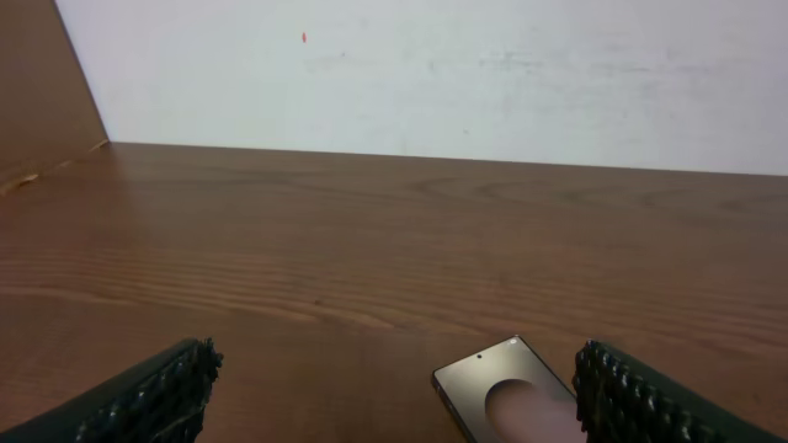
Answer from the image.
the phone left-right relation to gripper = right
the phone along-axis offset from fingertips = 10.9 centimetres
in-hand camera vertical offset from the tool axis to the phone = 14.3 centimetres down
